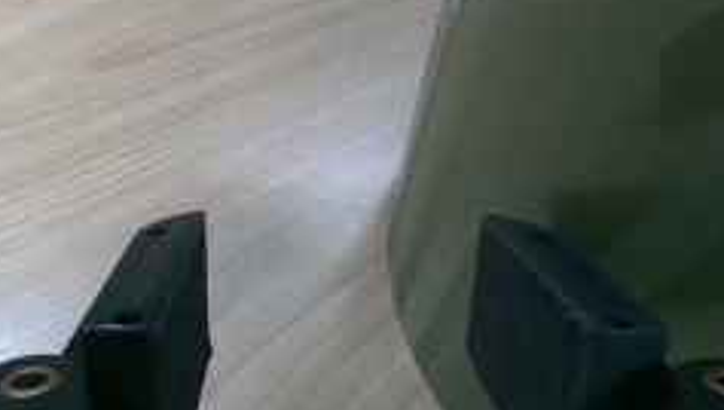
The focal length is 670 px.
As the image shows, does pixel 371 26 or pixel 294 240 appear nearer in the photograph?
pixel 294 240

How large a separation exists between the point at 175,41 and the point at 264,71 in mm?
31

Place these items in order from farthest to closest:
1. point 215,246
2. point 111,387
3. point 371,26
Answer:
1. point 371,26
2. point 215,246
3. point 111,387

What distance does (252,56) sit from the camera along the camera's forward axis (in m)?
0.219

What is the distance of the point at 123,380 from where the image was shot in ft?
0.235

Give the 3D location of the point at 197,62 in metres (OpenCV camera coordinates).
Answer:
(-0.054, -0.046, 0.213)

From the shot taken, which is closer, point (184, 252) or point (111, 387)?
point (111, 387)

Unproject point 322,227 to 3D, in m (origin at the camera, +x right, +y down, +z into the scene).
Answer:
(-0.012, 0.007, 0.188)

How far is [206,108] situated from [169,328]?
0.136 m

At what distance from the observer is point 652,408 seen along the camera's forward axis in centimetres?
7.6

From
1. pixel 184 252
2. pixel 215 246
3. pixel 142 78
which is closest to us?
pixel 184 252

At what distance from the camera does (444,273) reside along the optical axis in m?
0.141

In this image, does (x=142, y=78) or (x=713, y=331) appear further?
(x=142, y=78)

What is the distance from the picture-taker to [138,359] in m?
0.071

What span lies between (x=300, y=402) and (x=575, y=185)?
0.093 metres

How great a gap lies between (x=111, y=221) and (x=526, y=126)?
0.396ft

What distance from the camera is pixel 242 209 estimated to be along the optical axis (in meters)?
0.186

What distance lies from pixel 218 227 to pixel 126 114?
4.8 cm

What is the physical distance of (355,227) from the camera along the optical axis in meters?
0.190

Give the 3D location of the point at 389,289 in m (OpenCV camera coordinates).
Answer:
(0.007, 0.023, 0.181)

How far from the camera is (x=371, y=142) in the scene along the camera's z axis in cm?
20.8

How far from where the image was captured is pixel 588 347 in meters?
0.075

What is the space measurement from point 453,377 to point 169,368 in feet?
0.301
